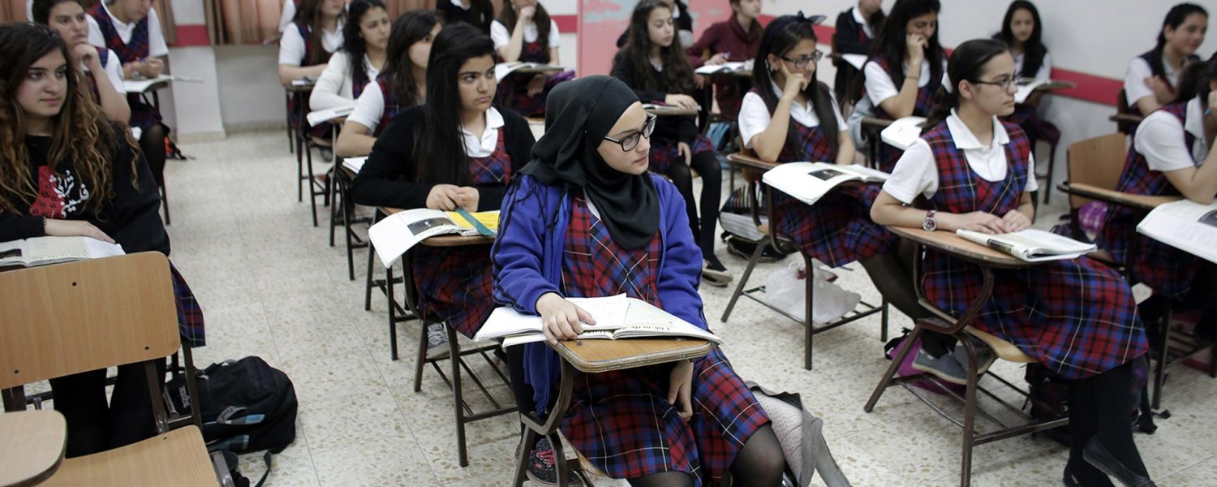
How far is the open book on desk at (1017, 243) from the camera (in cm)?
217.2
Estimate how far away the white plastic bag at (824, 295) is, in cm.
336.5
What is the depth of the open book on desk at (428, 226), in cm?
231.8
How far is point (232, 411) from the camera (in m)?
2.482
